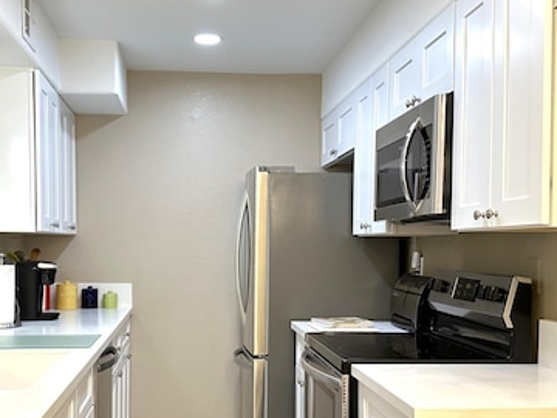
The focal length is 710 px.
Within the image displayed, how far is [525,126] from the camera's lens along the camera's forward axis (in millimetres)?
1932

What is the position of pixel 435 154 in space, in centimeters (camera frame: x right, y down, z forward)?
(53, -18, 246)

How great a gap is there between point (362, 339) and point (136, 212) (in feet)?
6.93

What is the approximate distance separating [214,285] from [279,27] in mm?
1726

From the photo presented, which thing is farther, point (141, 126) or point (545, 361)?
point (141, 126)

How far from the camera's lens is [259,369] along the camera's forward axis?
3.76 metres

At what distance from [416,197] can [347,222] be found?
4.00ft

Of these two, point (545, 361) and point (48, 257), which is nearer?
point (545, 361)

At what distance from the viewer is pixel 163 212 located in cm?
455

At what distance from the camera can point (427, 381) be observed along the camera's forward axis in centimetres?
204

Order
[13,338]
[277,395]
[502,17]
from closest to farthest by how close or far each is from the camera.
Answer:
1. [502,17]
2. [13,338]
3. [277,395]

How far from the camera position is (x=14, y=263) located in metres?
3.58

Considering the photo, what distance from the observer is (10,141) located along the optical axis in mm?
3118

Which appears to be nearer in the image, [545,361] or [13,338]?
[545,361]

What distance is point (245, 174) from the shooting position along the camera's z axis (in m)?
4.64

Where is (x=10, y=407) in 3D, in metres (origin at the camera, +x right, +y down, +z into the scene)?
(-0.64, 0.47, 1.61)

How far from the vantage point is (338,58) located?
4.17 metres

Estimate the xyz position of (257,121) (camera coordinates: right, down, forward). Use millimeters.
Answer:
(-140, -563, 4650)

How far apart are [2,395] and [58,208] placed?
212 cm

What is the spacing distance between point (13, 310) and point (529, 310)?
2.29 meters

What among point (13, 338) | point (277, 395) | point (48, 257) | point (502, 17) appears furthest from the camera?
point (48, 257)

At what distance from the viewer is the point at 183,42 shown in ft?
12.8

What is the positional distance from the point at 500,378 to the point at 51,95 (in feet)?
8.50
